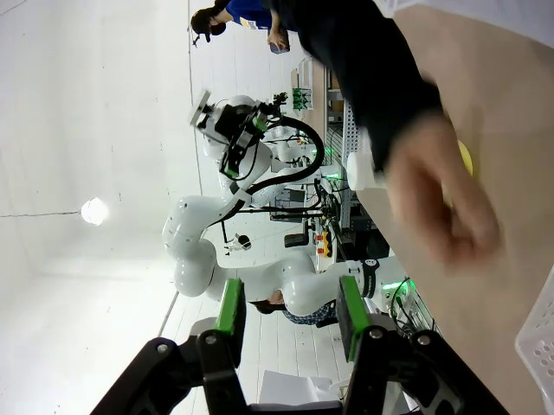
<question>What's the distance from my viewpoint to the point at (22, 318)? No need to be exact. Write numbers in words.</question>
<answer>Two hundred sixty-two centimetres.</answer>
<question>What's the distance from my viewpoint to the point at (452, 81)? No need to be exact. Write numbers in words.</question>
<answer>Forty centimetres.</answer>
<question>What's the distance from my viewpoint to the point at (132, 334)? No need to be exact. Write numbers in words.</question>
<answer>Two hundred seventy-nine centimetres.</answer>
<question>What's the distance from my viewpoint to the point at (380, 276)? No need to be exact. Write numbers in words.</question>
<answer>Ninety-two centimetres.</answer>
<question>What's the distance from my viewpoint to the point at (182, 137)? No need to be exact. Write numbers in words.</question>
<answer>Four hundred three centimetres.</answer>
<question>What's the distance from my viewpoint to the point at (248, 35)? No need to be exact. Write numbers in words.</question>
<answer>Three hundred fifty-two centimetres.</answer>
